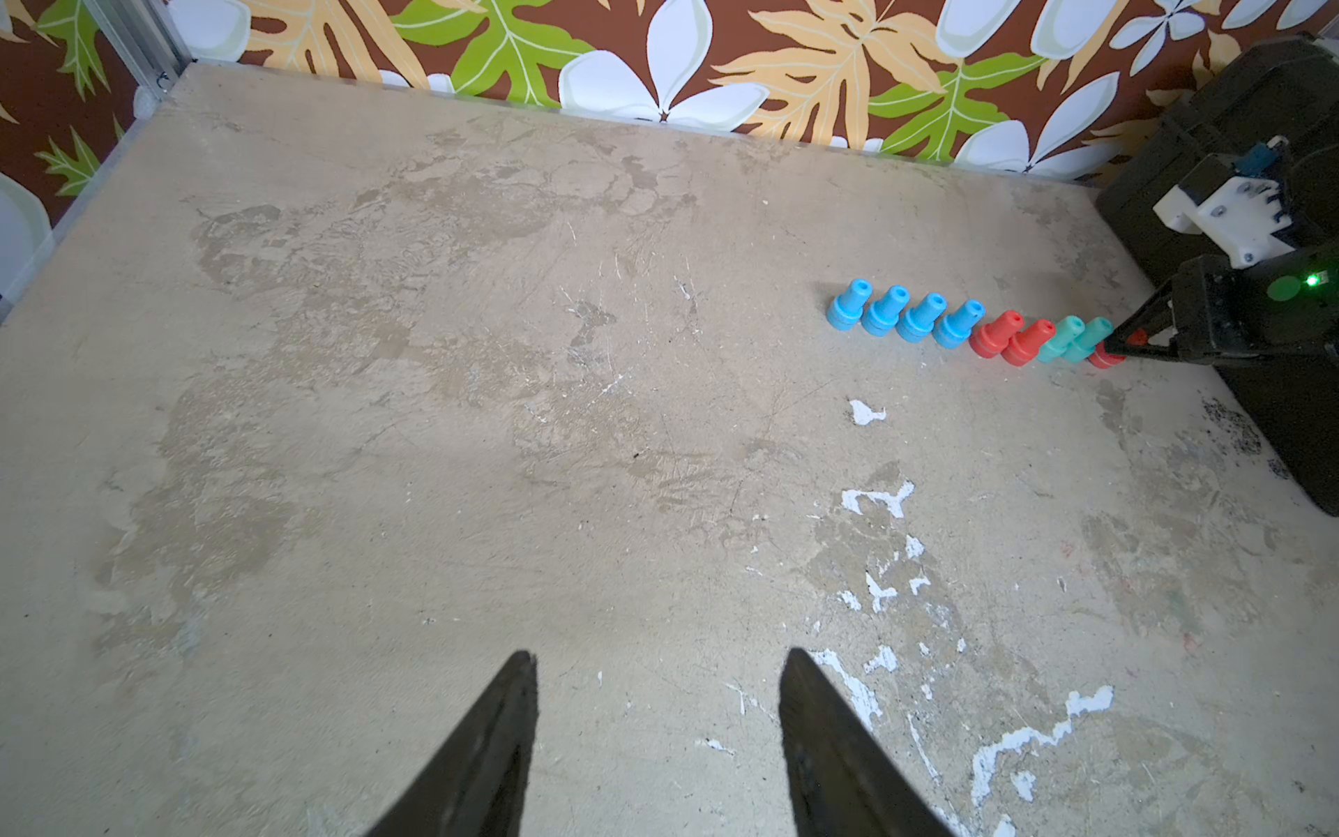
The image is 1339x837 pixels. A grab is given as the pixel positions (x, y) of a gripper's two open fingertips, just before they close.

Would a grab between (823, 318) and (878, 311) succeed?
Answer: No

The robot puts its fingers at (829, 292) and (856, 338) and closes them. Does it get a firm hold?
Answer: Yes

